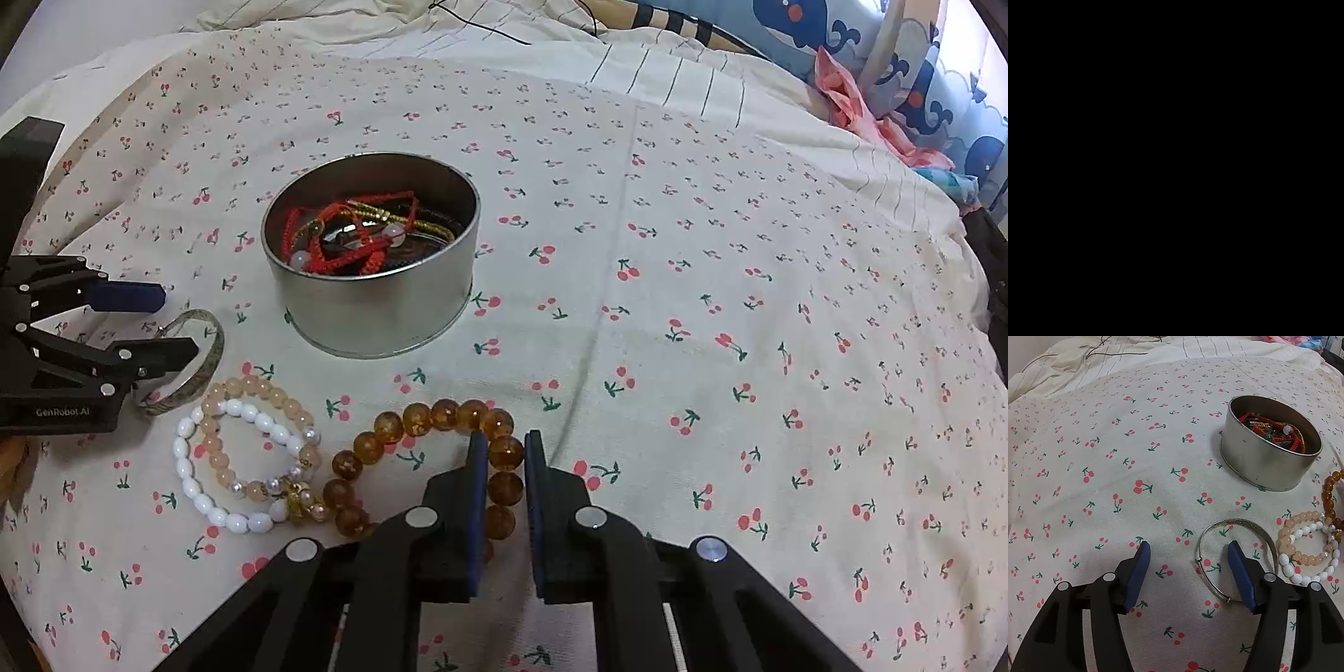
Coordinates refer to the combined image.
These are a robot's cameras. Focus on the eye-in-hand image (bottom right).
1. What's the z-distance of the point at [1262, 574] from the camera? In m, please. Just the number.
0.076
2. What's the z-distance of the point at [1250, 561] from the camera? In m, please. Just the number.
0.087
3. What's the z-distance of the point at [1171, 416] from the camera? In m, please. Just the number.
0.185
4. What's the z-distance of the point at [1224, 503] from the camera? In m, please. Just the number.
0.129
